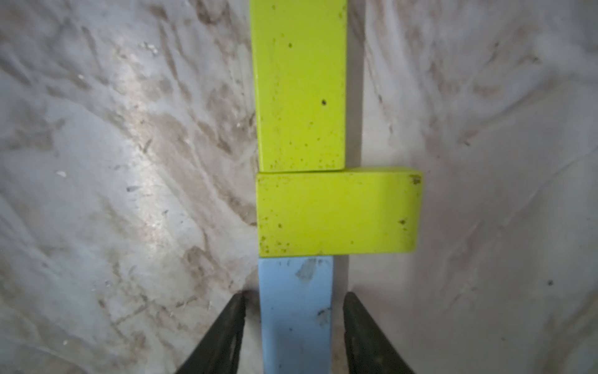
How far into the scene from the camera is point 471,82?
3.23 inches

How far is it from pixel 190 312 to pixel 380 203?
0.096m

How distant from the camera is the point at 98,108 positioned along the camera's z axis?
0.079m

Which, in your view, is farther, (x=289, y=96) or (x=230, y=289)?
(x=230, y=289)

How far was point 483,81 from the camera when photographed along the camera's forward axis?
8.2 centimetres

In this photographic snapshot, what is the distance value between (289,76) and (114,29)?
2.62 inches

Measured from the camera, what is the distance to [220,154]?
0.085 metres

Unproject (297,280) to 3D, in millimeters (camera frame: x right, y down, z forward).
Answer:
(1, 34, 80)

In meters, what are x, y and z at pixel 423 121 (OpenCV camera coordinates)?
(0.052, -0.024, 0.085)

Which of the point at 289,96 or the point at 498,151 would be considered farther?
the point at 498,151

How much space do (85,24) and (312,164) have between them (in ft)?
0.304

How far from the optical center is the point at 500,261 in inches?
3.86

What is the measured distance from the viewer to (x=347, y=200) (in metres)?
0.075

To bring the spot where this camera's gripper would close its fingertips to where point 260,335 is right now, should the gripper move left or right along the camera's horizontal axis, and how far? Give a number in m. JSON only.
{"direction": "left", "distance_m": 0.017}

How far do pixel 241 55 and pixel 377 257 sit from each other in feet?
0.318

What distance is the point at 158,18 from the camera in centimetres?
7.5

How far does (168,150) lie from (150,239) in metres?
0.037

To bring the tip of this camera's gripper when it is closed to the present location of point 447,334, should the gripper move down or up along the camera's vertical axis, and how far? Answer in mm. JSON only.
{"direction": "down", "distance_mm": 19}

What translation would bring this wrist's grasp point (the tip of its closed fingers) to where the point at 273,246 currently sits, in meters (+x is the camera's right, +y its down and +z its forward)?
(-0.008, -0.030, -0.018)

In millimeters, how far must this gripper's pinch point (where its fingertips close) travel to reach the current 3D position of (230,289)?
31

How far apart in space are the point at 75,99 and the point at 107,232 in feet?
0.164

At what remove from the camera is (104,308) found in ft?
0.314

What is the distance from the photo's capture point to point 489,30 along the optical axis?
79mm

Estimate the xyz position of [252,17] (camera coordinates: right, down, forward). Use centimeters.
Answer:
(-1.3, -4.7, 6.3)
